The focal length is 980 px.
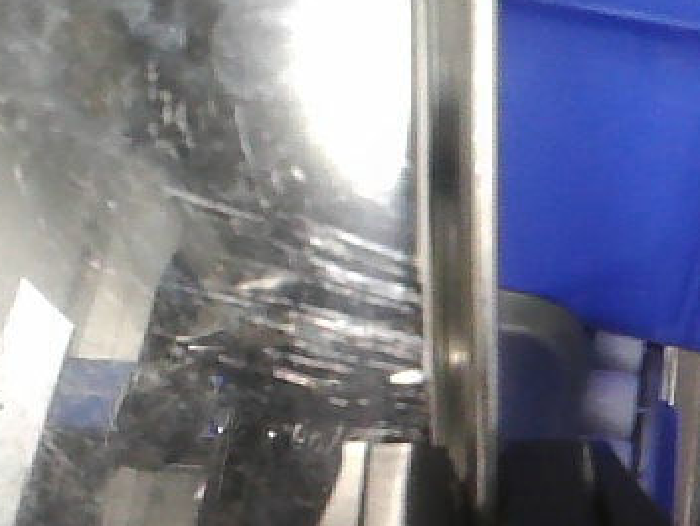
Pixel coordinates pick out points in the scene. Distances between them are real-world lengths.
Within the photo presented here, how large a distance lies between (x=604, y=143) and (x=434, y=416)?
10.08 inches

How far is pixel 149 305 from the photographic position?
14.1cm

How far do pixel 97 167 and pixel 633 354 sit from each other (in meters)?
0.38

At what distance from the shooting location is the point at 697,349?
44.1 cm

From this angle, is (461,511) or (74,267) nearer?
(461,511)

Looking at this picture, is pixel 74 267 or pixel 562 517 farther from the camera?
pixel 74 267

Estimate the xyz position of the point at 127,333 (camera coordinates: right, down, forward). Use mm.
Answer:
(-31, 10, 143)

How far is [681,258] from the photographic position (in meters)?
0.40

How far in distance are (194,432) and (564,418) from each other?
0.31m

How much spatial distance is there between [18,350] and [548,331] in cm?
31.4

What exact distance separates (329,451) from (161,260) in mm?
36

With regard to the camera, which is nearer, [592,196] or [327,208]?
[327,208]

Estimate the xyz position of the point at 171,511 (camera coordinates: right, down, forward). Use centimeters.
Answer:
(-2.5, 3.5, 14.5)

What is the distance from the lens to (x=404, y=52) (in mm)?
130

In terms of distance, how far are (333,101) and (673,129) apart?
0.24 metres

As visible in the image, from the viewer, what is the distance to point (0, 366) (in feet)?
0.48

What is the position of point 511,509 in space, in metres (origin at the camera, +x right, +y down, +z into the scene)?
(0.017, 0.027, 0.105)

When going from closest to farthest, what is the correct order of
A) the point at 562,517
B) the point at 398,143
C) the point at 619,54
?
the point at 562,517 → the point at 398,143 → the point at 619,54

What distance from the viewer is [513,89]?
0.35 meters

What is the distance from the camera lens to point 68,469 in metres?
0.14

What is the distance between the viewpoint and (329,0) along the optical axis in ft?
0.43

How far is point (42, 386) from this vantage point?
0.15 metres

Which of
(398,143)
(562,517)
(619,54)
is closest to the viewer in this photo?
(562,517)
